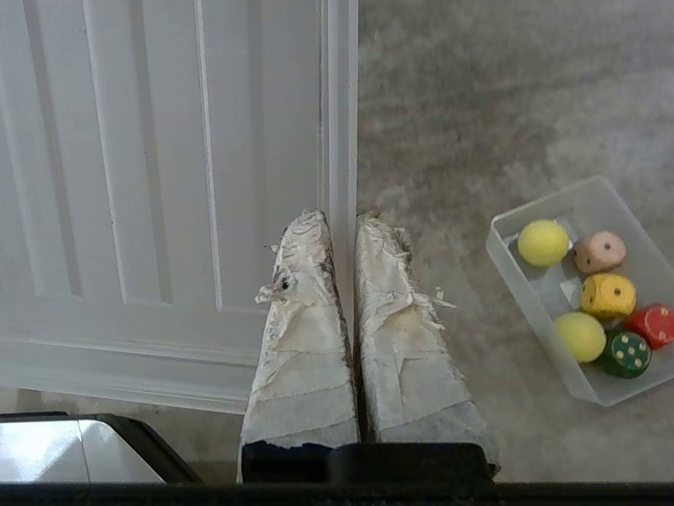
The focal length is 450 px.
I'm trying to tell which is farther from the camera, the spot at (54, 466) or the spot at (604, 164). Reply in plain English. Answer: It would be the spot at (604, 164).
Checking: how far is the spot at (668, 50) from my camera right now? Measure in cm. Reply in plain English. Answer: About 81.5 cm from the camera.
Check the photo: how much farther is the spot at (587, 44) than the spot at (521, 320)? Measure in cm. Reply in plain English. Answer: Looks like 16.3 cm.
Looking at this photo, is the spot at (144, 460) farther from the camera than the spot at (415, 98)? Reply YES or NO. Answer: NO
